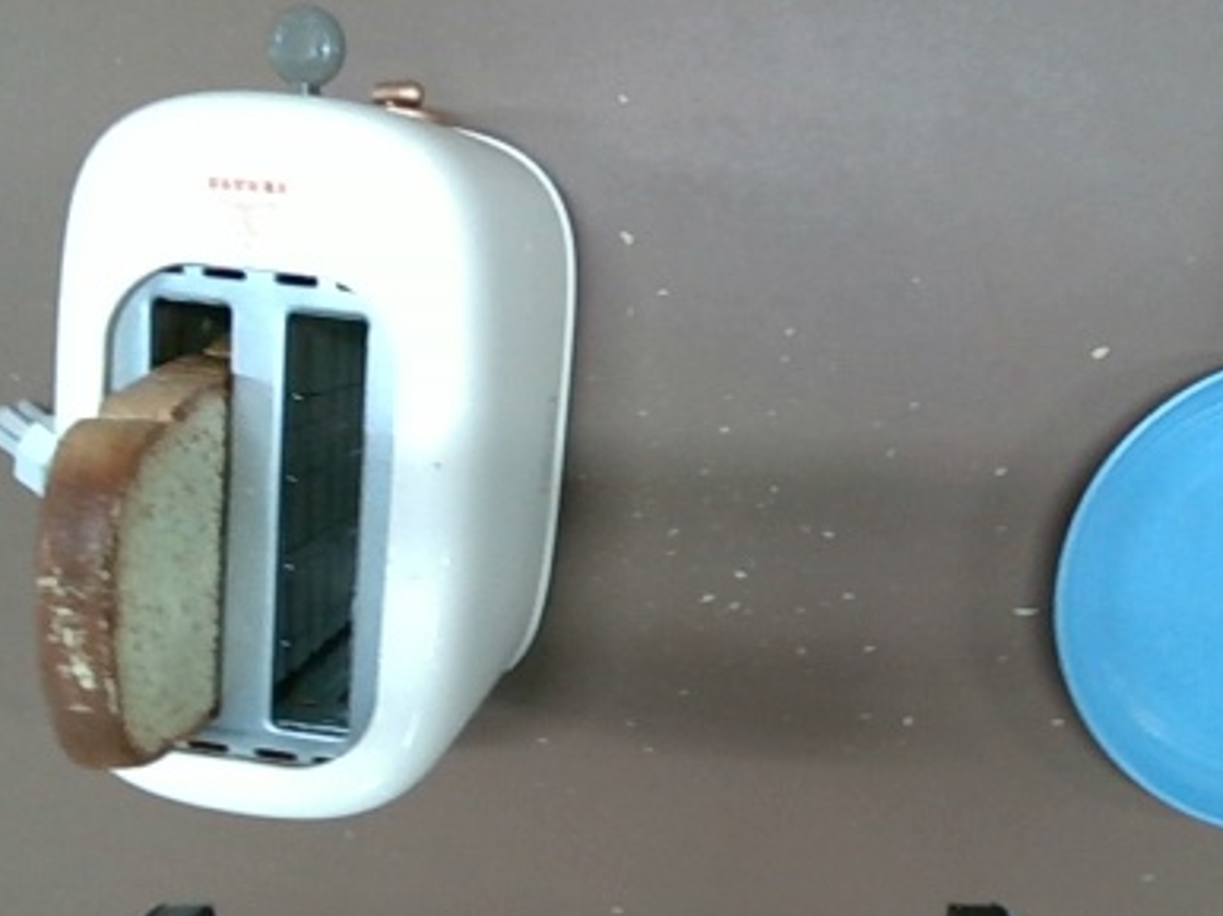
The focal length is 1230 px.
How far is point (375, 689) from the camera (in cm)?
37.1
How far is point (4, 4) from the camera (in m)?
0.503
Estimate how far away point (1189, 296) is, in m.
0.485
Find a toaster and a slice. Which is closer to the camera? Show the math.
Toaster: pixel (375, 255), depth ≈ 34.5 cm
Slice: pixel (128, 572), depth ≈ 30.9 cm
Comparison: 30.9 < 34.5
Answer: slice
